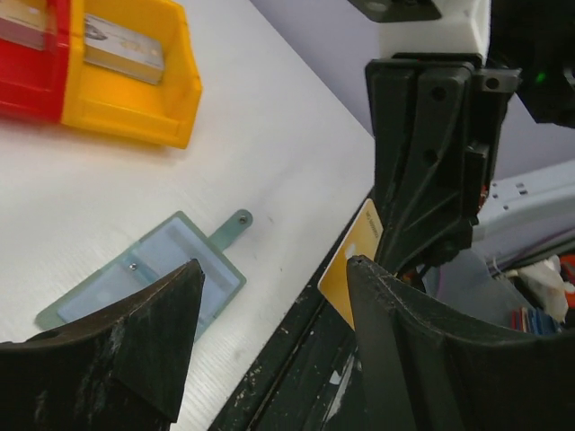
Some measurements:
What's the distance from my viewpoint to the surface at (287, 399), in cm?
34.6
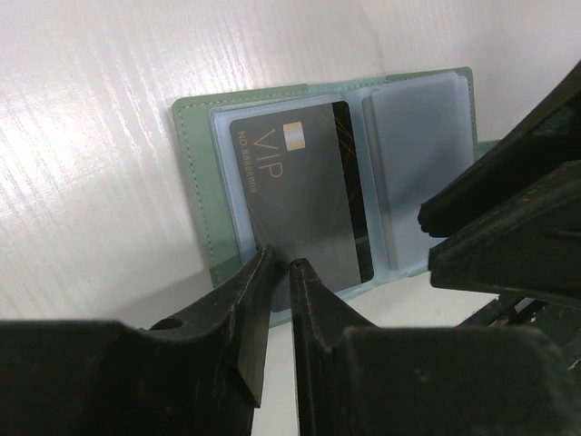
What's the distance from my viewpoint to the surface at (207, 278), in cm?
15.1
